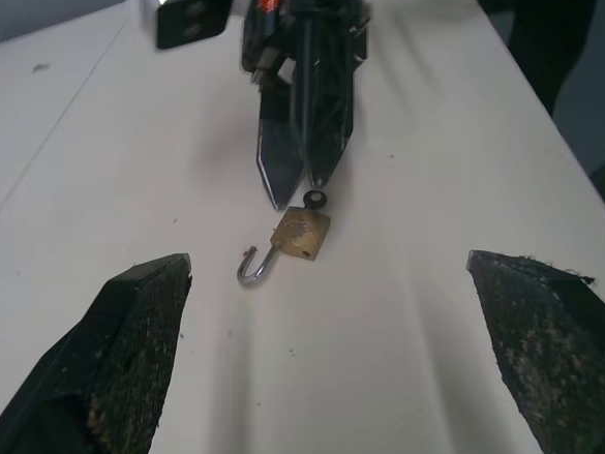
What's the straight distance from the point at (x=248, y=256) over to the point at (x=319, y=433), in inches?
about 3.4 inches
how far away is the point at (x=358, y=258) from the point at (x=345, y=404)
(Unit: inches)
about 2.5 inches
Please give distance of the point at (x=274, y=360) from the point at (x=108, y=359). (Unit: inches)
about 4.4 inches
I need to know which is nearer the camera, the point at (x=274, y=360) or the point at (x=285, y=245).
the point at (x=274, y=360)
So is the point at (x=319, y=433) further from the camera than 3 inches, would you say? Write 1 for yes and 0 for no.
1
